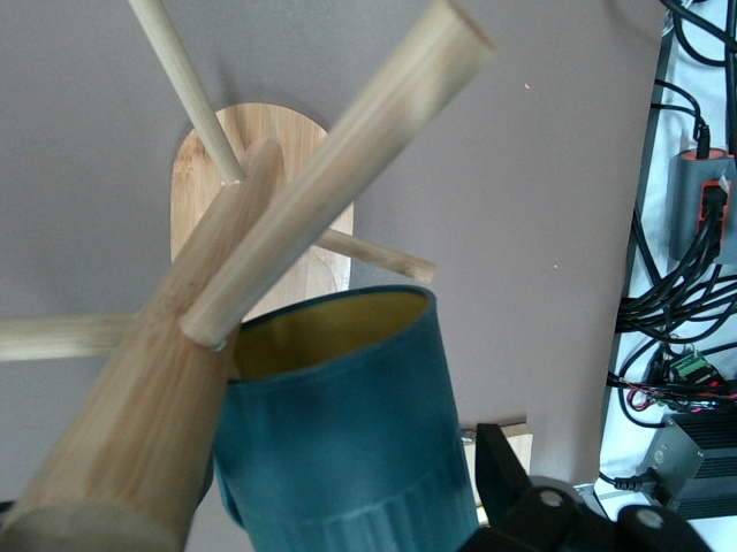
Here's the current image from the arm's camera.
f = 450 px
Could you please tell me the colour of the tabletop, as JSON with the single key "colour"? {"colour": "grey"}
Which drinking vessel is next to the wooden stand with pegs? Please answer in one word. Mug
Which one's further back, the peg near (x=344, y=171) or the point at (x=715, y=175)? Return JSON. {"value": "point at (x=715, y=175)"}
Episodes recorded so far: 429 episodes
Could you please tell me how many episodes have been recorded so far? 429 episodes
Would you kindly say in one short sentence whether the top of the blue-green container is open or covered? The top of the container is open.
